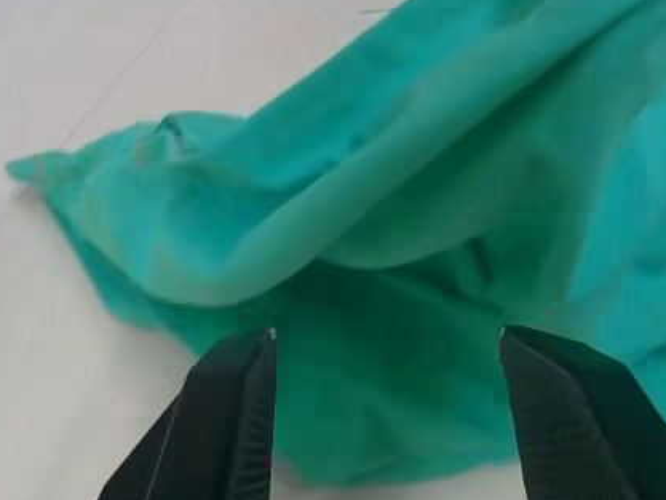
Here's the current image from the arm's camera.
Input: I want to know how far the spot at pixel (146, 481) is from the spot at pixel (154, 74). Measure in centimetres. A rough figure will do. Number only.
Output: 30
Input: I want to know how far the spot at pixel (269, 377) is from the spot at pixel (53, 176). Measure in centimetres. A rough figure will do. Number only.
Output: 23
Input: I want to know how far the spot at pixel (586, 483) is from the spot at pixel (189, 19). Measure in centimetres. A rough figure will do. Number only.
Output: 35
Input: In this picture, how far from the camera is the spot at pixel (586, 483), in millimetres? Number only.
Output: 68
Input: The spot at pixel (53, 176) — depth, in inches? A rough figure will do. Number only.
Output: 11
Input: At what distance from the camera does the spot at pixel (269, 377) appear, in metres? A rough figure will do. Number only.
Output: 0.09
